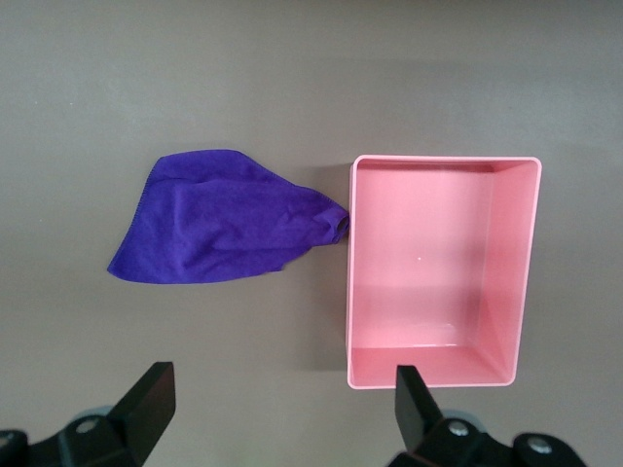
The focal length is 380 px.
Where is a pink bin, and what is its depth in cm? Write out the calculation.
Position in the image: (522, 273)
Opposite edges: (440, 386), (445, 158)
Apparent span = √((445 − 440)² + (386 − 158)²) = 228 px
Physical span ≈ 33.1 cm
Distance = focal length × physical span / apparent span = 380 × 33.1 / 228 = 55.2 cm
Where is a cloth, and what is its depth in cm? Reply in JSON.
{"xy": [219, 231], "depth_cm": 57.2}
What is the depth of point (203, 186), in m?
0.558
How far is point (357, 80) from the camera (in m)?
0.542
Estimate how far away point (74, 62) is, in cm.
52.4
